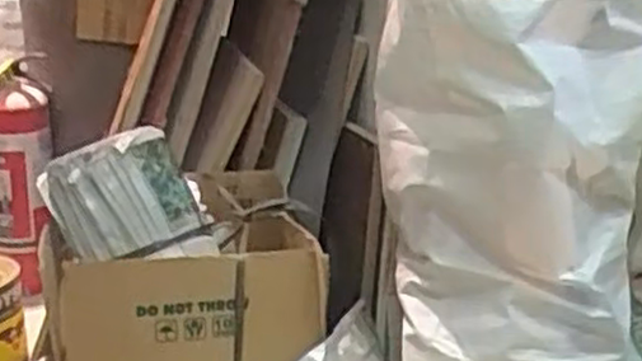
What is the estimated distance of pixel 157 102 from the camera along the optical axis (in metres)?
1.56

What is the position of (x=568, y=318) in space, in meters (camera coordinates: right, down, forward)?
(0.323, 0.180, 1.186)

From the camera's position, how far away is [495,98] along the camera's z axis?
1.14 metres

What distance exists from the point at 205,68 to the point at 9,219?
20.62 inches

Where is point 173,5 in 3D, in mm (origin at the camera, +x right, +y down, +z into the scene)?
(-236, -279, 1510)

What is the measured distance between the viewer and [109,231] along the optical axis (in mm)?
1206

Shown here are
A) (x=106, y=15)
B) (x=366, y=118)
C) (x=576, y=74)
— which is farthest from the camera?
(x=106, y=15)

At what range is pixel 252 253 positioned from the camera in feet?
4.01

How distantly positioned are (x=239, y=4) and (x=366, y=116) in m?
0.33

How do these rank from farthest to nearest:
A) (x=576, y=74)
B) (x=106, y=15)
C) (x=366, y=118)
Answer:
(x=106, y=15) > (x=366, y=118) > (x=576, y=74)

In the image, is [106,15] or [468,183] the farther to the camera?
[106,15]

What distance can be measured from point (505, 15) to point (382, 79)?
0.23m

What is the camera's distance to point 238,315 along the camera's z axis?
1.20m

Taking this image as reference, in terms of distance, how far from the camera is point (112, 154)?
3.967 feet

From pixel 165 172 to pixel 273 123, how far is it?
305 mm

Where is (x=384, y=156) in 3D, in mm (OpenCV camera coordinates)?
(87, -32, 1260)

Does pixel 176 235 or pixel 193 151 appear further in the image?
pixel 193 151

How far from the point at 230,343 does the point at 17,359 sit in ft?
1.59

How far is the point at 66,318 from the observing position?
1.17 m

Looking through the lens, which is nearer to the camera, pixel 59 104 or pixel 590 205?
pixel 590 205

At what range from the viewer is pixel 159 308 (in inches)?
45.98

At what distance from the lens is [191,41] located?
1.54 metres

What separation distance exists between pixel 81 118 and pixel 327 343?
0.77 meters
